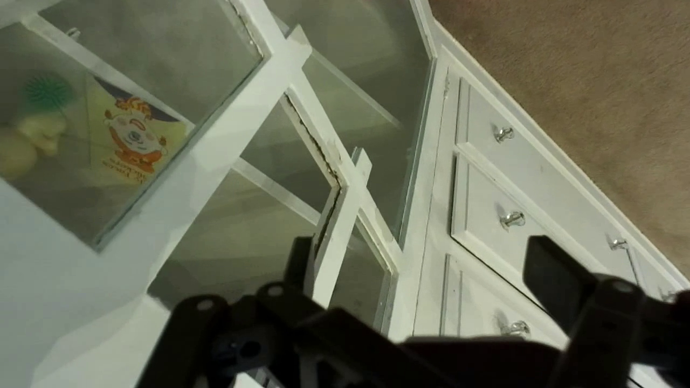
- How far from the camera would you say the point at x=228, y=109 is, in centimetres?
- about 23.9 centimetres
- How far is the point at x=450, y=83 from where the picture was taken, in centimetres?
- about 84.4 centimetres
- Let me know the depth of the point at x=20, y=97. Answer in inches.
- about 16.1 inches
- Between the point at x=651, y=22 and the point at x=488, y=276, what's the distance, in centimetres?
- about 69.2 centimetres
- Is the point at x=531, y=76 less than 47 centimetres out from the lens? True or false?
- false
